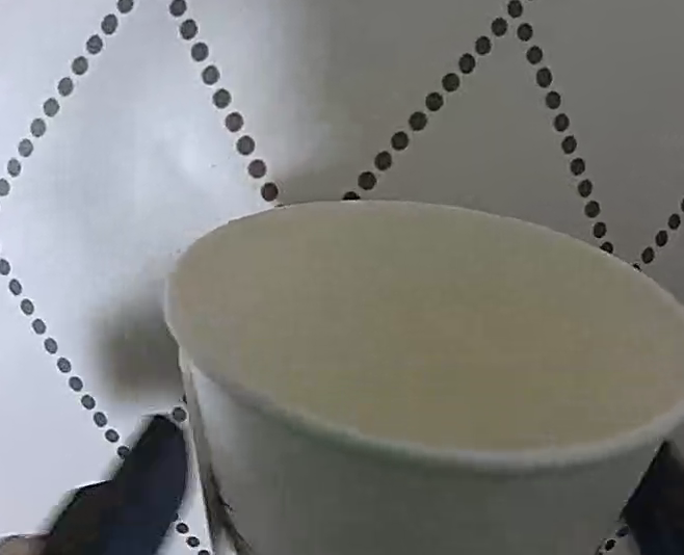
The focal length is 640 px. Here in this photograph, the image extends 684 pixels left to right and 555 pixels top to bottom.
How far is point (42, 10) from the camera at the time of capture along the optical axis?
0.10m

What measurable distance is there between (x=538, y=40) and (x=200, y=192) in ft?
0.23

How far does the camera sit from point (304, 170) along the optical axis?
0.12 m

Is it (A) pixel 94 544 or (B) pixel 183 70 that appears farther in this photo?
(B) pixel 183 70

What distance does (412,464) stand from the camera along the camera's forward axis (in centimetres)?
6.6

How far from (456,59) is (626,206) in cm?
4.7

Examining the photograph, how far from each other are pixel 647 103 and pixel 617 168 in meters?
0.01

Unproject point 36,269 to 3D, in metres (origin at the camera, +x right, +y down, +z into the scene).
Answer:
(-0.062, -0.001, 0.119)

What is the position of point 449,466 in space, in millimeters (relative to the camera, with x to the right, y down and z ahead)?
(11, 20, 65)

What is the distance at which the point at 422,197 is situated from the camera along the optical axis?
4.71 inches

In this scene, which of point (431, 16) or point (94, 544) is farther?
point (431, 16)

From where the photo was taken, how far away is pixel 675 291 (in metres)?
0.13

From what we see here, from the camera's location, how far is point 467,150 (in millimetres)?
117

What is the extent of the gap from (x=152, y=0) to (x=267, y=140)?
0.113ft

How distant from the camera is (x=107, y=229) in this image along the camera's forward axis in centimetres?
11.8

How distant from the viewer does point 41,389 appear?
0.13 metres
